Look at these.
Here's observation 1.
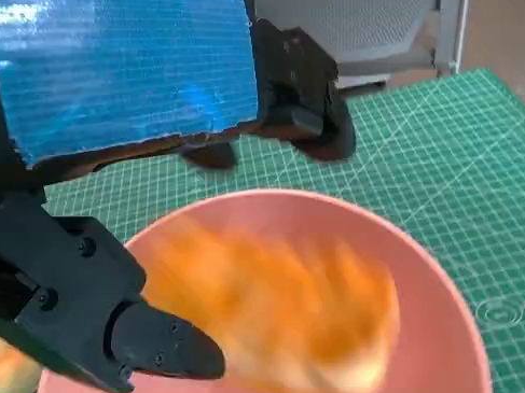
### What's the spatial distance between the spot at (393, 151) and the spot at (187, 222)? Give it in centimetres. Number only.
24.1

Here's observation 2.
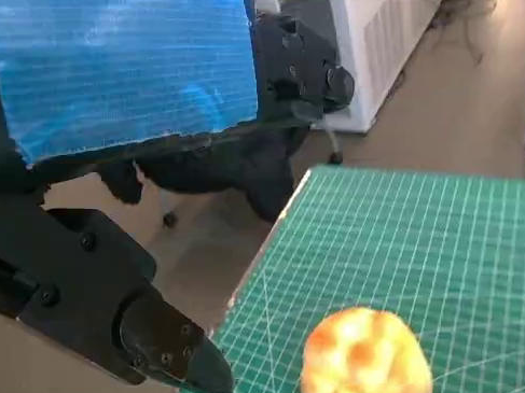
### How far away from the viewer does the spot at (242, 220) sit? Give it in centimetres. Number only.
156.5

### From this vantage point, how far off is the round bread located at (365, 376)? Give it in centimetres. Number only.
23.2

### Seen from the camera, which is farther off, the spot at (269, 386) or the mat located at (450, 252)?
mat located at (450, 252)

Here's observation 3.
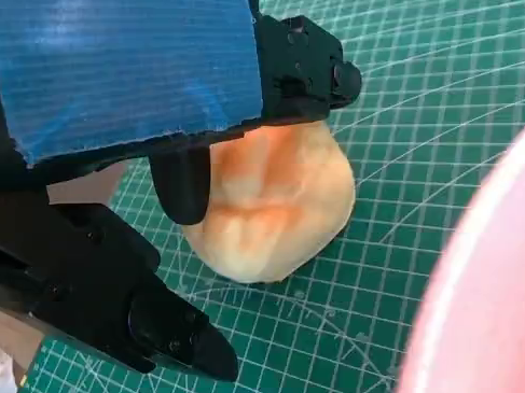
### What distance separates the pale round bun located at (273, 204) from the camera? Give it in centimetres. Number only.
15.2

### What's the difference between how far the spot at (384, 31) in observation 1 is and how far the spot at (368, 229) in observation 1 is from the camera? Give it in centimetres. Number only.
68.3

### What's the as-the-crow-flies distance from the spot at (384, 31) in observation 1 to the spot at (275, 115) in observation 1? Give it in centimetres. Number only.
90.3

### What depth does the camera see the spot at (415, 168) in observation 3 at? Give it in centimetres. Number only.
18.2

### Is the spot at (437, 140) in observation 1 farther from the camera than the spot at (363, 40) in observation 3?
Yes

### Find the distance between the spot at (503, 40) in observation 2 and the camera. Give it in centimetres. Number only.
207.2

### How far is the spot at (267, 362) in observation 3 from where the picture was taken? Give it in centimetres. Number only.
17.0

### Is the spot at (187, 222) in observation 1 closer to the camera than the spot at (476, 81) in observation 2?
Yes

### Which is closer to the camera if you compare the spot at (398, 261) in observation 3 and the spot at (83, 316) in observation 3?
spot at (83, 316) in observation 3

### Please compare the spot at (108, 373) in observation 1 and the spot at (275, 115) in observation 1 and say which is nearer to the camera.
spot at (108, 373) in observation 1

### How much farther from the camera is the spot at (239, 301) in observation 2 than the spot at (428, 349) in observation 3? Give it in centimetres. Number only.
28.9

